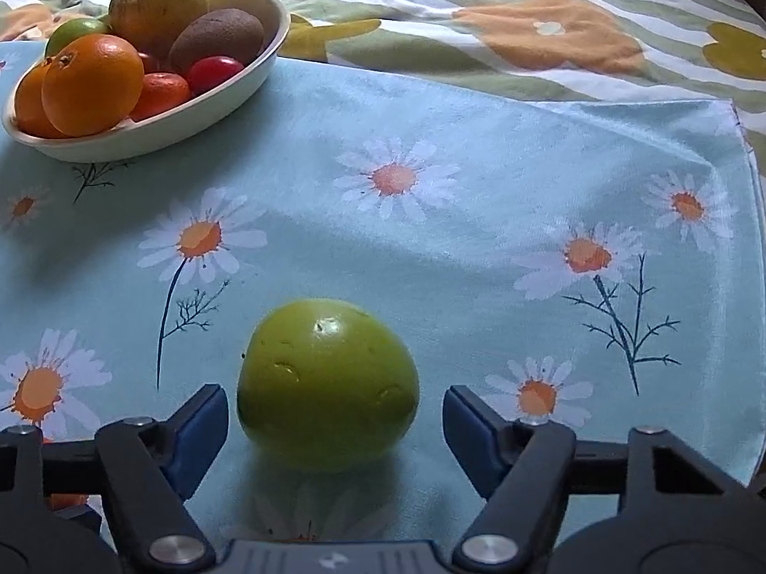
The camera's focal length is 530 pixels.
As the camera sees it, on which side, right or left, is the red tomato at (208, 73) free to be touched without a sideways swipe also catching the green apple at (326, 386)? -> Left.
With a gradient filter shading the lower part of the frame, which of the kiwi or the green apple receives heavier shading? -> The green apple.
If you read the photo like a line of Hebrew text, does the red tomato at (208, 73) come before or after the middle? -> After.
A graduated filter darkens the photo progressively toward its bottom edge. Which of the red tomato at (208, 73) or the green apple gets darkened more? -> The green apple.
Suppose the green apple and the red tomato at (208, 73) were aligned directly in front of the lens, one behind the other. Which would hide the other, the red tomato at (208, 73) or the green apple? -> The green apple.
